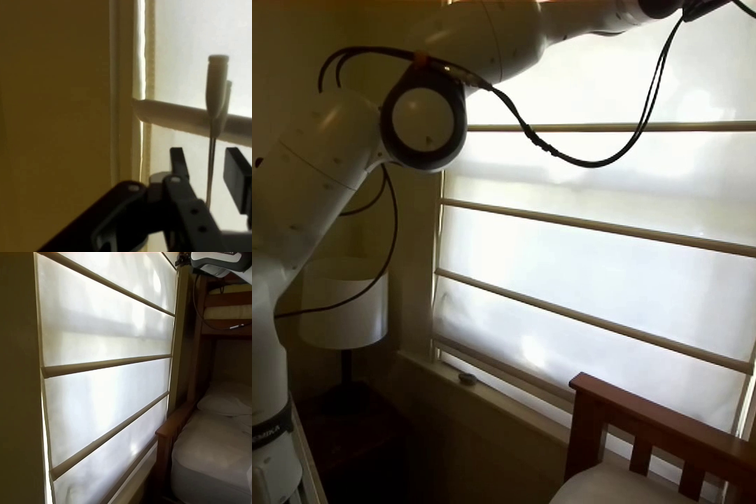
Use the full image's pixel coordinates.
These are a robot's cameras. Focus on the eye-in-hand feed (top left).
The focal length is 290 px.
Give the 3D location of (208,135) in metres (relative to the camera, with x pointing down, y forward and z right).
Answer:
(0.006, 0.175, 0.051)

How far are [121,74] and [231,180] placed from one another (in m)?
0.10

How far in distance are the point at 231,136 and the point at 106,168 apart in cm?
10.9

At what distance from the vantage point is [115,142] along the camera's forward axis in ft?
0.72

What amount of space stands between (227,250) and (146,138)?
0.457ft

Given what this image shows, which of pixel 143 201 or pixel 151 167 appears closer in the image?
pixel 143 201

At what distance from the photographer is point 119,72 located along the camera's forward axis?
0.660 ft

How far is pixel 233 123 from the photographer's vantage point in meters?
0.16

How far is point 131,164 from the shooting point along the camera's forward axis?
217 millimetres

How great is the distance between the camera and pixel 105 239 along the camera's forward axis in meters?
0.10

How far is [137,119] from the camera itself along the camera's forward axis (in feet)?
0.68

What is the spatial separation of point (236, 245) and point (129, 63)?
137 mm

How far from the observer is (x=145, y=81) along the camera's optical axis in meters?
0.20

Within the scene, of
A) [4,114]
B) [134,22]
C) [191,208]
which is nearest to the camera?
[191,208]

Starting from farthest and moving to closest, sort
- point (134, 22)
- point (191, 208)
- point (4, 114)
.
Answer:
point (4, 114) → point (134, 22) → point (191, 208)

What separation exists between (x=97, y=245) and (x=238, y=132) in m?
0.10

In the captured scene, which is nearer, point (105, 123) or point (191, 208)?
point (191, 208)

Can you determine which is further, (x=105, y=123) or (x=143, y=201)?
(x=105, y=123)

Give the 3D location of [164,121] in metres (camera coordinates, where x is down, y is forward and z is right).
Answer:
(-0.003, 0.193, 0.026)

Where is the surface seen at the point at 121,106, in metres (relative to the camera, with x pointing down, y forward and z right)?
(-0.014, 0.208, -0.003)

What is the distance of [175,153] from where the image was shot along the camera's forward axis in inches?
6.19

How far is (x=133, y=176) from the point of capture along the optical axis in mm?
220

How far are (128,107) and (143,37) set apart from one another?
0.05 metres
